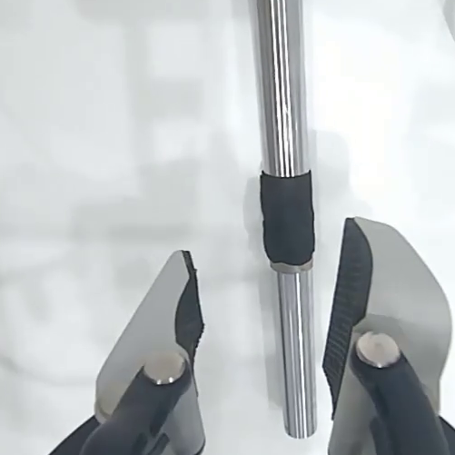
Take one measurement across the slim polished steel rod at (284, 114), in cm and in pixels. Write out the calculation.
Physical span: about 1.7 cm
Opposite edges: (258, 116), (306, 113)
Span in the image = sqrt((306 - 258)^2 + (116 - 113)^2) = 48 px
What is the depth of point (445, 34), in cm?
14.8
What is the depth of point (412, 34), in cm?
14.8
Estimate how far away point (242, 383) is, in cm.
20.9
